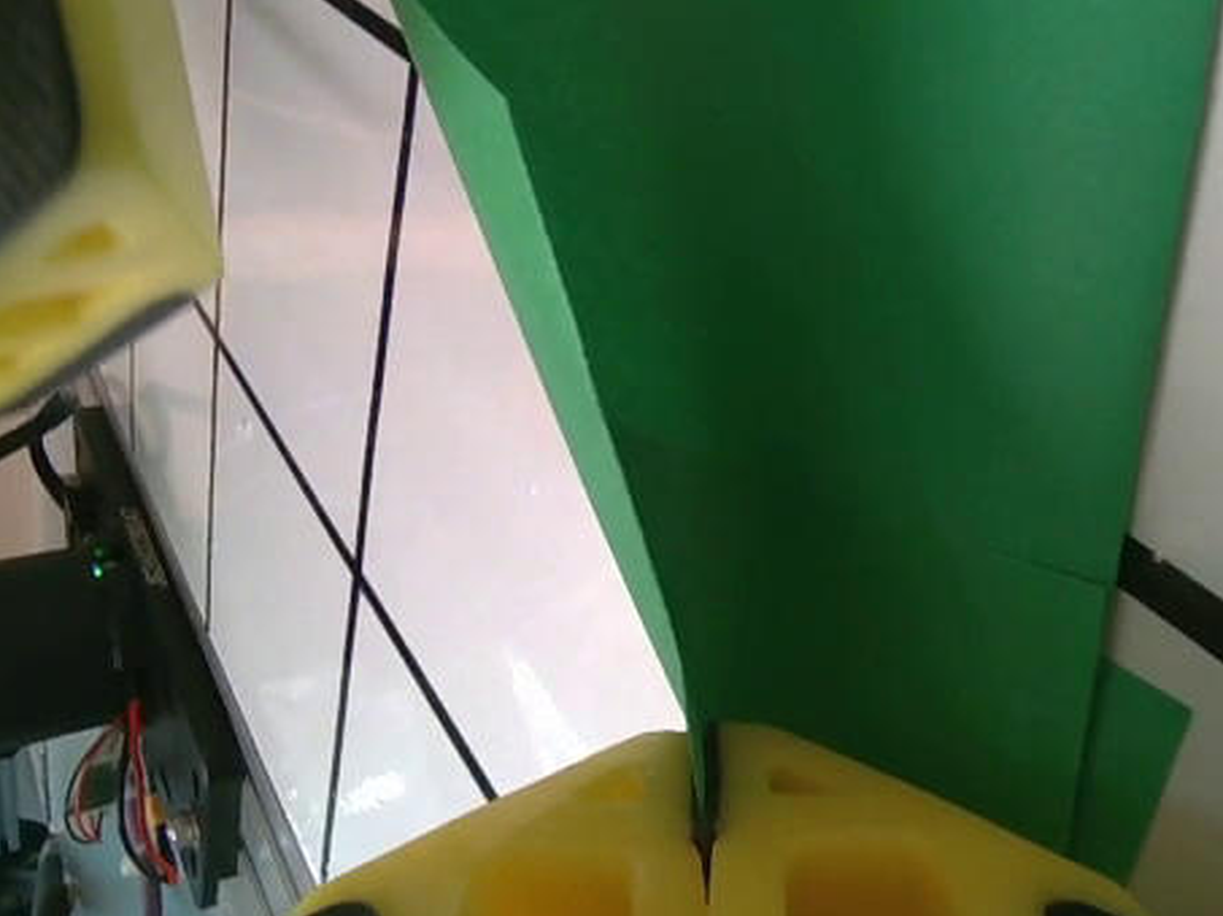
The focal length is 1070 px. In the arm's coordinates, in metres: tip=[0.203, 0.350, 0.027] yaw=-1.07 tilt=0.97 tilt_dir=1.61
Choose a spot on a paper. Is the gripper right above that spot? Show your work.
Paper: at (903, 198)
Where the gripper would land: (807, 755)
Gap right in the picture ≈ 0.012 m
Gap up in the picture ≈ 0.051 m
Picture right, in the arm's axes = (cos(yaw), sin(yaw)) = (cos(-1.07), sin(-1.07)) = (0.480, -0.877)
Picture up, in the arm's axes = (-sin(yaw), cos(yaw)) = (0.877, 0.480)
Move = gap right × picture right + gap up × picture up = 0.012 × (0.480, -0.877) + 0.051 × (0.877, 0.480) = (0.050, 0.014) m
Target = tip + move = (0.203, 0.350) + (0.050, 0.014) = (0.253, 0.364) m
Length of the move = √(0.050² + 0.014²) = 0.052 m
Lined up (within 0.02 m)? 0.052 ≥ 0.02, so no
